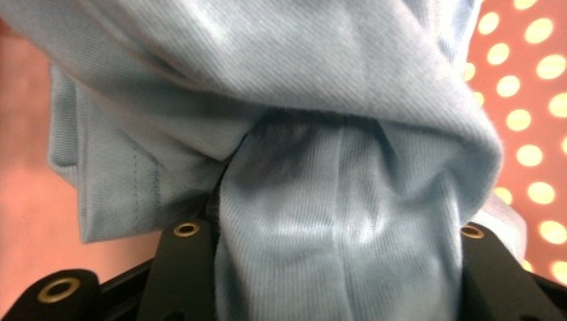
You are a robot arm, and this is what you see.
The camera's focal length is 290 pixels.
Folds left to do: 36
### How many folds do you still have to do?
I have 36 folds left to do.

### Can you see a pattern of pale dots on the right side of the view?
Yes, pale dots.

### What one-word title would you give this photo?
Fabric

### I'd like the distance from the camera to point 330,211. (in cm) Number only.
6.7

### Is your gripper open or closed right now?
My gripper is open, with its fingers apart and cloth between them.

